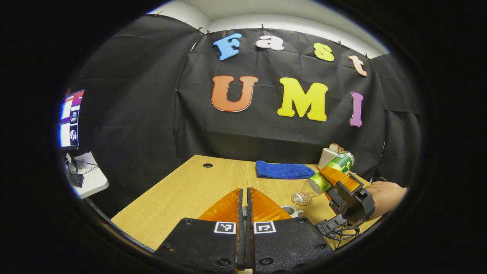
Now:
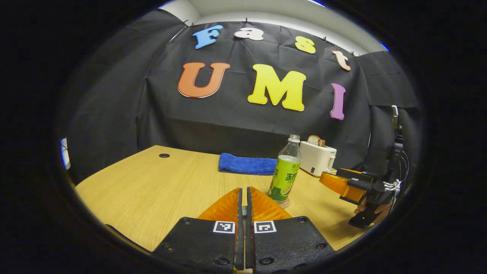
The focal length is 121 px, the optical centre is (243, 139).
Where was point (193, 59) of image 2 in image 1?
[220, 72]
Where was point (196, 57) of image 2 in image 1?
[223, 69]
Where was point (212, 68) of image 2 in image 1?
[241, 82]
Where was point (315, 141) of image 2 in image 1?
[335, 149]
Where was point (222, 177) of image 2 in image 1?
[261, 183]
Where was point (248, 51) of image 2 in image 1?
[272, 63]
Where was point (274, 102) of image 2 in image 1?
[301, 114]
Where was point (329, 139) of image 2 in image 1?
[349, 144]
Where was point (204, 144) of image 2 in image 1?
[241, 152]
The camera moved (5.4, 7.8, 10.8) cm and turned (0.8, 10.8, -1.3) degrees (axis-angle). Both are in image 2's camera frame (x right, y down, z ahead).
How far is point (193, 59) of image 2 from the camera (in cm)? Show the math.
Match in image 1: (220, 72)
Lens distortion: too large to triangulate
Estimated depth ≈ 61.5 cm
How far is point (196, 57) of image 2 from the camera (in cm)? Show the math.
Match in image 1: (223, 69)
Lens distortion: too large to triangulate
Estimated depth ≈ 61.6 cm
